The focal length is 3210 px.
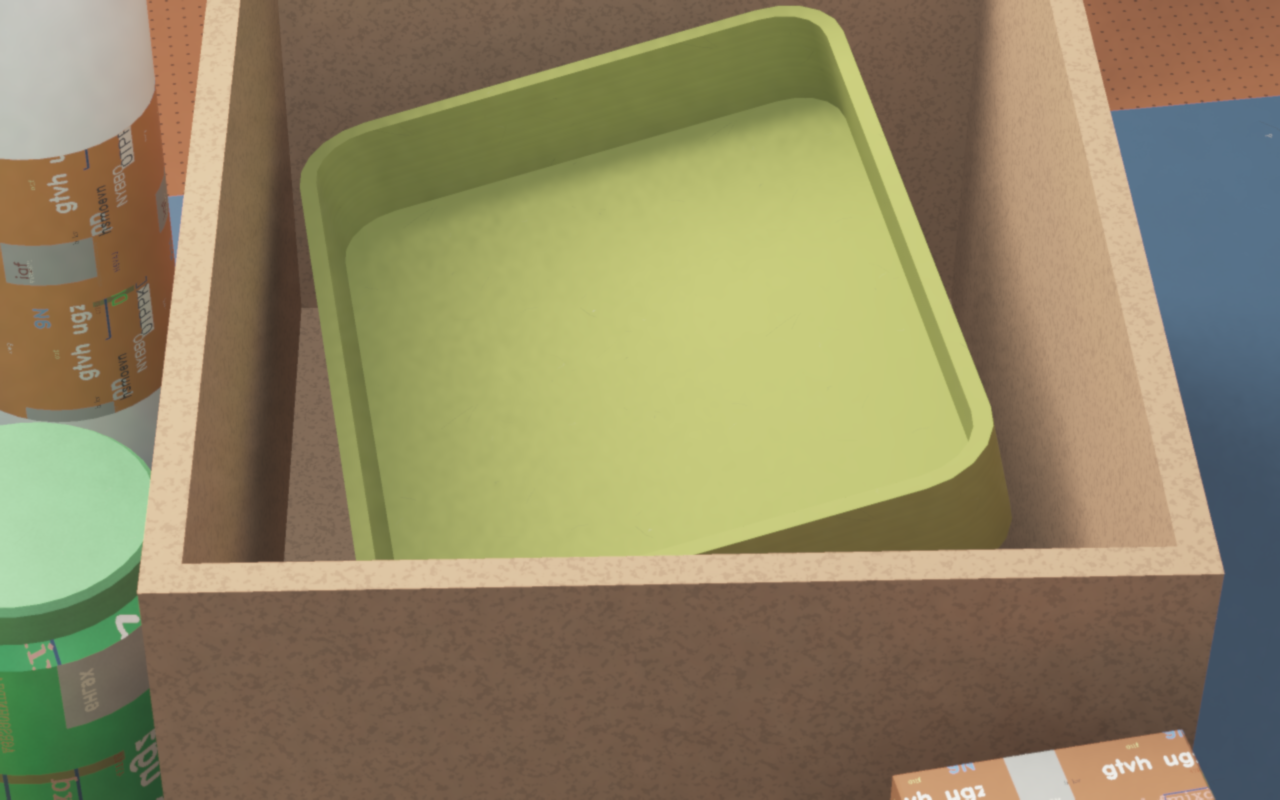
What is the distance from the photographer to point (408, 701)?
0.79m

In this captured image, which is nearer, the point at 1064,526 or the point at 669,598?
the point at 669,598

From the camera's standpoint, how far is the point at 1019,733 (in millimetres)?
805

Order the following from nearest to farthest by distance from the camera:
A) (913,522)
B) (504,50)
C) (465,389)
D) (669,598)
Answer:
(669,598)
(913,522)
(465,389)
(504,50)

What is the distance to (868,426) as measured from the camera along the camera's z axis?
962 millimetres

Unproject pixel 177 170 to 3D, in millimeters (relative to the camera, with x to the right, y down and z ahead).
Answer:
(-356, -177, 2471)

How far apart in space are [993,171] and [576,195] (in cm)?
14.0

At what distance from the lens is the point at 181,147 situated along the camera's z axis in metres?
2.49

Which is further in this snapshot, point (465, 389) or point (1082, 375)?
point (465, 389)

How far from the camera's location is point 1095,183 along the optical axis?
2.911 feet

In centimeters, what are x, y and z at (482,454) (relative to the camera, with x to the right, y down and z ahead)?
(-4.9, 1.7, 99.1)

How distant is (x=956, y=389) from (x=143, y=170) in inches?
11.09

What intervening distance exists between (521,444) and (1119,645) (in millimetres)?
260

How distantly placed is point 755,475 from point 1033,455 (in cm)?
9.8

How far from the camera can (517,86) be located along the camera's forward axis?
1069 mm

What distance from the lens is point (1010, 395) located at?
1047 mm

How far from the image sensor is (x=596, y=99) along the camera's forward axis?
1076mm

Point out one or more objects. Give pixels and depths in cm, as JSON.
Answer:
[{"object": "tray", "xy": [646, 315], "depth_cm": 102.2}]
